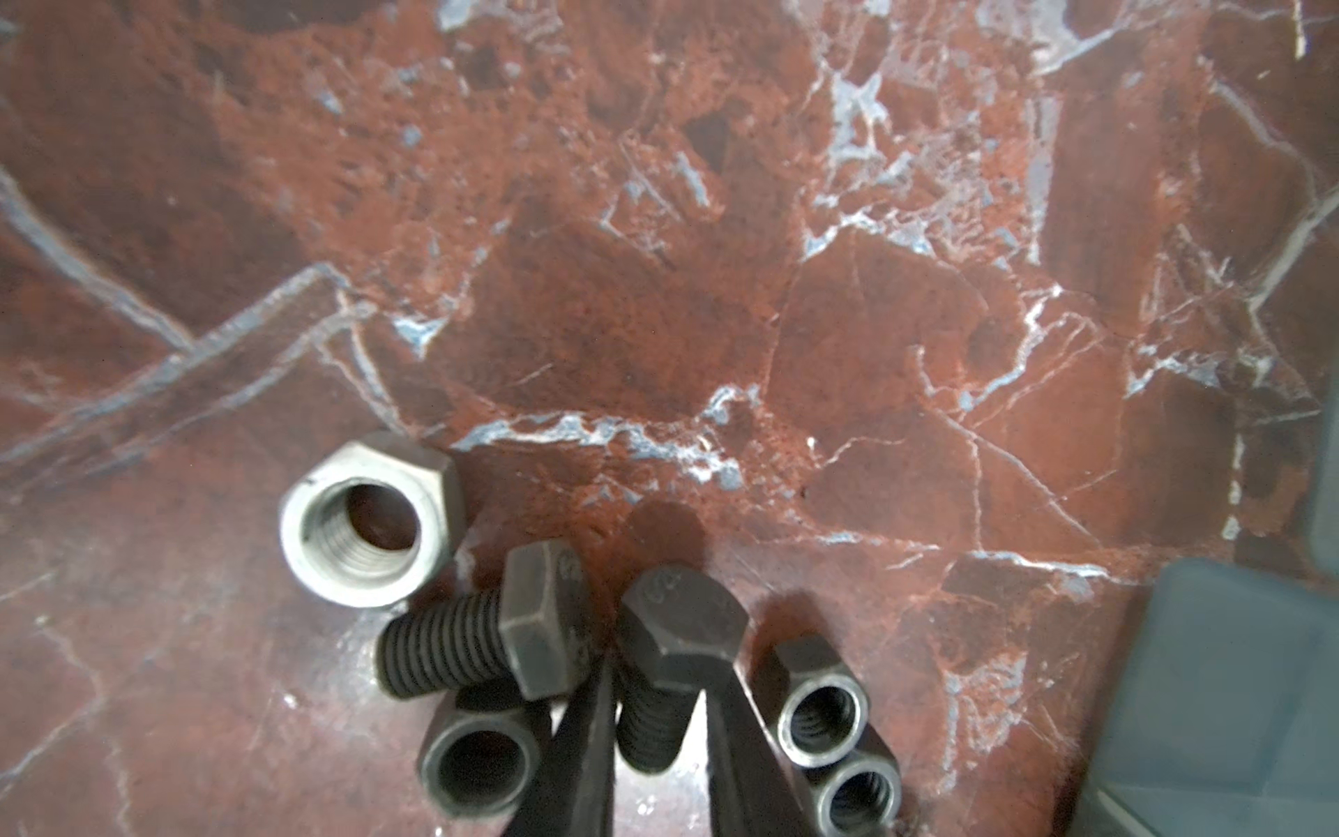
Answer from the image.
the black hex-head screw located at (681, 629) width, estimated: 0.017 m
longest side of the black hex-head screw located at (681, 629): 0.039 m
